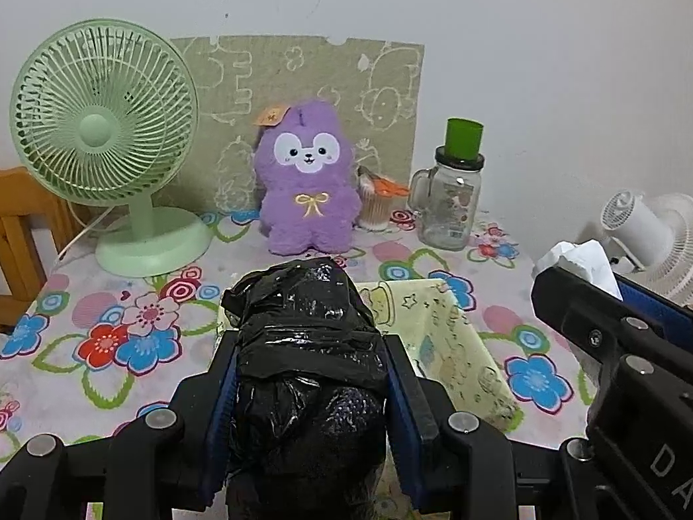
Guess how far the white fan at column 643, row 227 is from the lens. Roughly is fine.
57 cm
Roughly how far is the green fan at column 103, row 108 from the purple plush rabbit at column 312, row 203 in the actual scene? Roughly is fine.
29 cm
In this image, is the purple plush rabbit at column 312, row 203 narrower than 30 cm? (yes/no)
Yes
Tell me how far into the scene the green fan at column 103, row 108 sits, measured from the camera. Roughly is fine.
35 cm
So how far away from us is the green lid at column 463, row 132 in this picture? Roughly is fine.
51 cm
From this vantage point, how far off is the purple plush rabbit at column 312, row 203? Roughly is fine.
54 cm
